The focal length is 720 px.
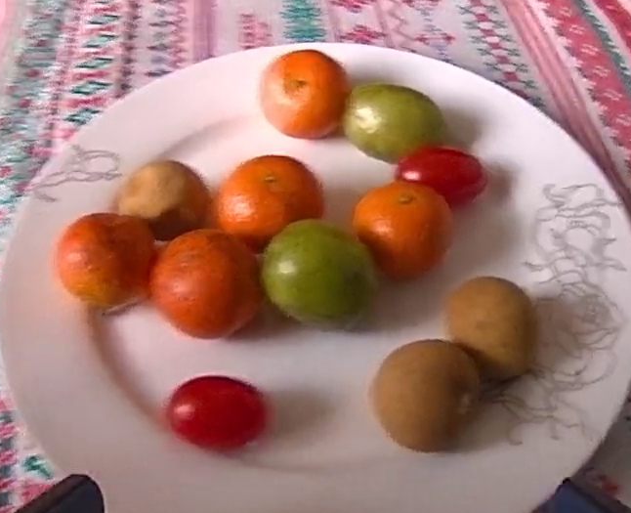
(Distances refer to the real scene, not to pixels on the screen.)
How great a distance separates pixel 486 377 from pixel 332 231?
59 mm

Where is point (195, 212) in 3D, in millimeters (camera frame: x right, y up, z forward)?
(-37, 14, 225)

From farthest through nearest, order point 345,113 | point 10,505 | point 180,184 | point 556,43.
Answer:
point 556,43
point 345,113
point 180,184
point 10,505

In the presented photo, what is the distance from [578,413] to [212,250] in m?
0.111

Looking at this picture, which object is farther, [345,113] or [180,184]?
[345,113]

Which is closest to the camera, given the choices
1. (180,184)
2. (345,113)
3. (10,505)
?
(10,505)

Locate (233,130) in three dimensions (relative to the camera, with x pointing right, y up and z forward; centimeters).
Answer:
(-3.0, 4.7, 27.0)

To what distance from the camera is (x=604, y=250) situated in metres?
0.221

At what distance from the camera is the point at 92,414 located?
19.3 cm

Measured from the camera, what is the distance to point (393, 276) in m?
0.219

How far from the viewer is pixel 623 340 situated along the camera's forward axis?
7.79 inches

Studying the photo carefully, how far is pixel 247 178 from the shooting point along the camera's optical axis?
0.730 feet

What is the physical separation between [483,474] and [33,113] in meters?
0.231

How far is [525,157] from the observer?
0.250 metres

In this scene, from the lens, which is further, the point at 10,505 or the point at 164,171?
the point at 164,171

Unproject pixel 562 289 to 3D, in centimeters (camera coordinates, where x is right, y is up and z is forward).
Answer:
(7.6, -1.0, 21.6)

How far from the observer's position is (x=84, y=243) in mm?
206

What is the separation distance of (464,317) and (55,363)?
0.118 meters

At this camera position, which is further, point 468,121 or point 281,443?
point 468,121

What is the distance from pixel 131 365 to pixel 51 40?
0.193 m

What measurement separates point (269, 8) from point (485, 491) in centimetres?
24.5

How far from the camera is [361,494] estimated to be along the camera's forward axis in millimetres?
178

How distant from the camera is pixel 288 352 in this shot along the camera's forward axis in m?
0.212
